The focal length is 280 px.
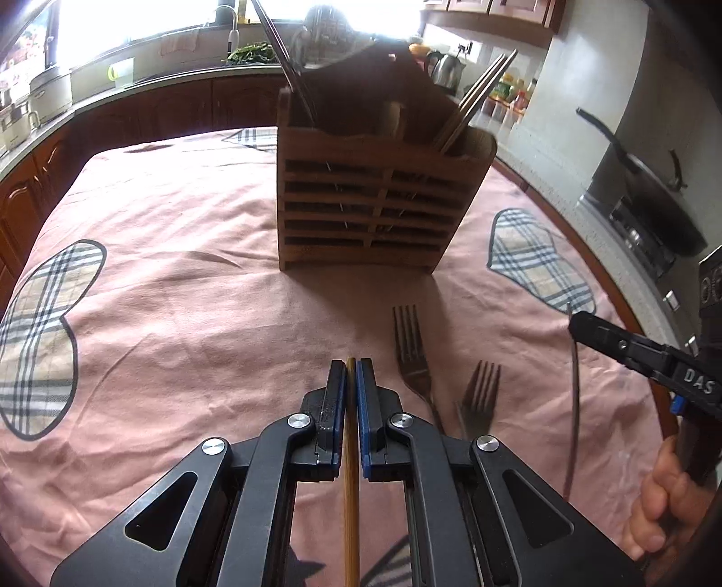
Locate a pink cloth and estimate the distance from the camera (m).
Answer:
(180, 271), 0.195 m

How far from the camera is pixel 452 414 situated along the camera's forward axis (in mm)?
165

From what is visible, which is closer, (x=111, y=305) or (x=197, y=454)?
(x=197, y=454)

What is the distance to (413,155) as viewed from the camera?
0.510ft

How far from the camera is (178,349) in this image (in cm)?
15.7

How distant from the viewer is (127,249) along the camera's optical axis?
0.649 ft

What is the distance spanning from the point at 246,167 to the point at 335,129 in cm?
18.2

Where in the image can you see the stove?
(639, 235)

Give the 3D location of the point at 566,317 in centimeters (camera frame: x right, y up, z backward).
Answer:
(24.7, -2.4, -24.3)

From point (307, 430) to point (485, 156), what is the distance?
195 millimetres

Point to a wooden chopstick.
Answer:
[351, 496]

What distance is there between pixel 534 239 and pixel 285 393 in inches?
14.60

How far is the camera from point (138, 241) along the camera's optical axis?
0.21 m

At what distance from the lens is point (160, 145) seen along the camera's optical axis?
343mm

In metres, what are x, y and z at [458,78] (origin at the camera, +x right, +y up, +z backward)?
(0.551, 1.081, -0.989)

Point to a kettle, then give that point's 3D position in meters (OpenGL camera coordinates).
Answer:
[446,68], at (0.483, 1.110, -0.954)

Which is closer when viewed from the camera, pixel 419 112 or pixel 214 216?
pixel 419 112

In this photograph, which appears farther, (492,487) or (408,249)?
(408,249)

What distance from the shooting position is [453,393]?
0.17 metres

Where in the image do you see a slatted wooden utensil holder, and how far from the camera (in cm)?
[374,199], 18.1 cm

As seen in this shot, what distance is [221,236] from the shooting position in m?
0.23

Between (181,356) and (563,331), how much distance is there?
1.135ft
